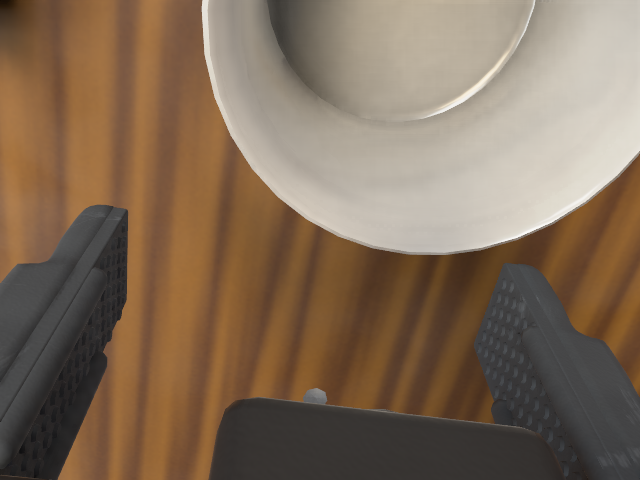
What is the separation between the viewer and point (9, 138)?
0.763 feet

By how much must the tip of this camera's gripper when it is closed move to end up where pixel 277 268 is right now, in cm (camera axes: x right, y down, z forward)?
(-1.7, 0.2, 10.5)

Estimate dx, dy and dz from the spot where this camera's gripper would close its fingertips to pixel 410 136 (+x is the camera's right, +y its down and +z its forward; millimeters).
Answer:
(34, -47, 54)

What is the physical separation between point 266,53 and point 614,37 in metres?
0.095

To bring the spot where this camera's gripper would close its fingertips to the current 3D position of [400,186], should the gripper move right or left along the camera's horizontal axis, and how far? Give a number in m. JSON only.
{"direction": "right", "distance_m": 0.025}

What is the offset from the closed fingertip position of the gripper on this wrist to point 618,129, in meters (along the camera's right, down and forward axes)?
(0.074, -0.037, -0.013)

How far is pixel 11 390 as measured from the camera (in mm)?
91

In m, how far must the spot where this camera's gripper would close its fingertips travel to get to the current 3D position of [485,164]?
0.064

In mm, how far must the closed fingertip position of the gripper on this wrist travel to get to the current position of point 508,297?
50

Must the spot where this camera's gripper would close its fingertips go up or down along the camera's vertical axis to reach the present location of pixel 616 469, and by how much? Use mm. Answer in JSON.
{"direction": "down", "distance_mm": 27}

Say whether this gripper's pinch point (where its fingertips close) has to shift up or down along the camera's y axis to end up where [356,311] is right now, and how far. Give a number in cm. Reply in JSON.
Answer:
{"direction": "down", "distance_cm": 2.2}

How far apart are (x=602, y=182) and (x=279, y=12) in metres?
0.122

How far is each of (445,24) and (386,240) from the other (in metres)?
0.098

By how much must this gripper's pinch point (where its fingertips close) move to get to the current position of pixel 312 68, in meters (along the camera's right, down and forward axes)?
(-0.001, -0.073, 0.059)

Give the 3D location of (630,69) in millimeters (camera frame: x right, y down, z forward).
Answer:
(75, -41, 145)

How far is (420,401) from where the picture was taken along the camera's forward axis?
0.302 m

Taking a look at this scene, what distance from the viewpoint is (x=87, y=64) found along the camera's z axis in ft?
0.719

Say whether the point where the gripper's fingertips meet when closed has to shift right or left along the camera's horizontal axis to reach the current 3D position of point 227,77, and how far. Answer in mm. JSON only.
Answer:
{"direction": "left", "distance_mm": 19}

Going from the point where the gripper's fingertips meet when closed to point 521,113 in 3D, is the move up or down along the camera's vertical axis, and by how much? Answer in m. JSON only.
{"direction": "up", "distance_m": 0.050}

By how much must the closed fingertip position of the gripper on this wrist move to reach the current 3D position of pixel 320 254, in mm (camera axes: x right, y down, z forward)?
(2, -5, 102)
